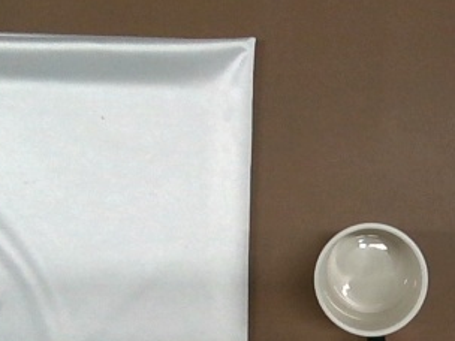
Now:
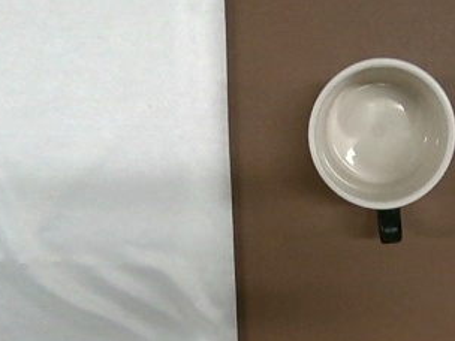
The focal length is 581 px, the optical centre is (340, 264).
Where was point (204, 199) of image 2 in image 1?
[225, 323]
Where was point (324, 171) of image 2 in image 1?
[324, 304]
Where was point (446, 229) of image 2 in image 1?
out of view
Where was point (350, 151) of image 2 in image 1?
[346, 286]
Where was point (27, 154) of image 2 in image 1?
[82, 283]
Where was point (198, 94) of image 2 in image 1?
[225, 240]
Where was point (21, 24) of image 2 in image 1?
[90, 183]
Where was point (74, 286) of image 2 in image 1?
out of view
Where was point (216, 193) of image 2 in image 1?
[235, 318]
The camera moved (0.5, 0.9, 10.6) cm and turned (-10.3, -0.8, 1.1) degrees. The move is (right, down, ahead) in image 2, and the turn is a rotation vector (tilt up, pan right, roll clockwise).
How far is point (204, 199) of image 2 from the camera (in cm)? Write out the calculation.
In image 1: (225, 323)
Lens distortion: small
With the camera's turn undone = (225, 323) rotated by (10.3, 0.8, -1.1) degrees = (234, 220)
Parallax in x = 234 − 204 = 30 px
Pixels from centre = 234 − 340 = -106 px
Depth = (focal length × move right − pixels from centre × move ahead) / parallax = (581 × 0.5 − (-106) × 10.6) / 30 = (290.5 − (-1123.6)) / 30 = 1414.1 / 30 = 47.1 cm
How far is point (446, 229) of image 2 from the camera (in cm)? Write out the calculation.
In image 1: out of view, so can't triangulate
Estimated depth ≈ 47.3 cm
